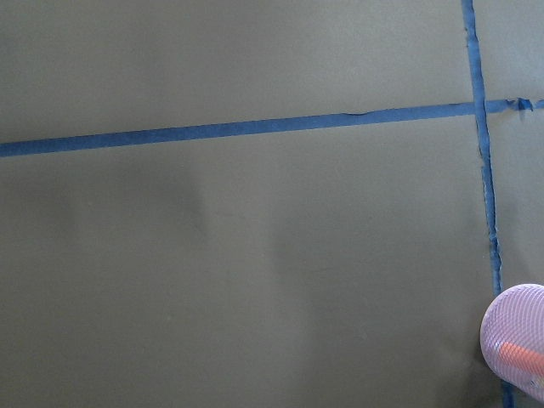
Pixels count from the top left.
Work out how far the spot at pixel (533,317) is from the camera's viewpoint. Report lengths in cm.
27.5
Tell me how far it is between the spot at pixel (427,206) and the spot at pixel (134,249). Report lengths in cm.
22.9
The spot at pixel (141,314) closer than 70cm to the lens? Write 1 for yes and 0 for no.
1
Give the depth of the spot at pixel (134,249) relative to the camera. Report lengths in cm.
29.5
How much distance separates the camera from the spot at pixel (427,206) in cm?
31.4
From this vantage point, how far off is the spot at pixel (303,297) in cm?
30.5
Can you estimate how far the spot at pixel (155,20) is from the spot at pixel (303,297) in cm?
23.8
